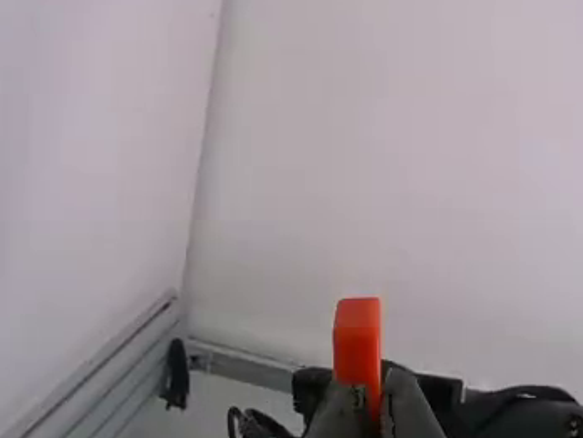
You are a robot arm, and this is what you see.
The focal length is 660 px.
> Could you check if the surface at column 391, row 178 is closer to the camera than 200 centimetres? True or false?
True.
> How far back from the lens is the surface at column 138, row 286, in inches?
~35.8 inches.
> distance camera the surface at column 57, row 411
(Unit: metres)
~0.726 metres.
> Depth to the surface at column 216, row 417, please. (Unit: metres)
~1.099 metres.
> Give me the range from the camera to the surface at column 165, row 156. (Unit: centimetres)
~88.9 centimetres.
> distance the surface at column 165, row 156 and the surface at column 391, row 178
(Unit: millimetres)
~322 millimetres.
